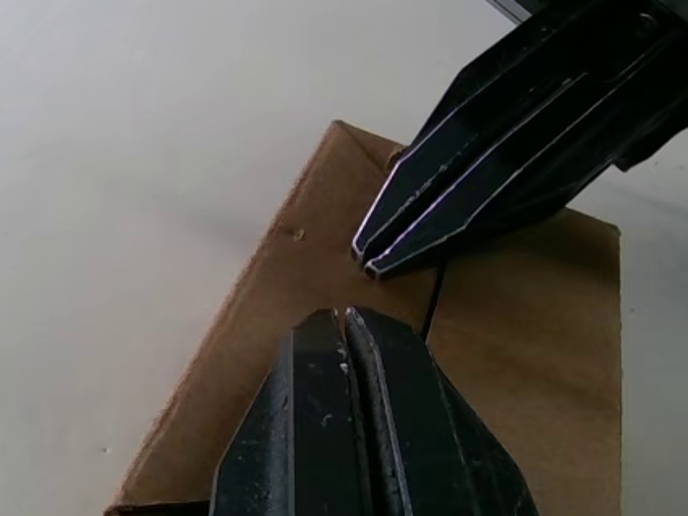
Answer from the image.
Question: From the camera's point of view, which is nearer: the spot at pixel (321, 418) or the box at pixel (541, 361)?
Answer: The spot at pixel (321, 418).

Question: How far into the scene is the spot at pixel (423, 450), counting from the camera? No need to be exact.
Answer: About 6 cm.

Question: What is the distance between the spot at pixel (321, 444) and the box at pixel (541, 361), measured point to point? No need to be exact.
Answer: About 6 cm.

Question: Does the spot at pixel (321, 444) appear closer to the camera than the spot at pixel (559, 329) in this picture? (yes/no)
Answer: Yes.

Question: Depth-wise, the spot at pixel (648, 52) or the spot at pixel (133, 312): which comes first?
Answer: The spot at pixel (648, 52).

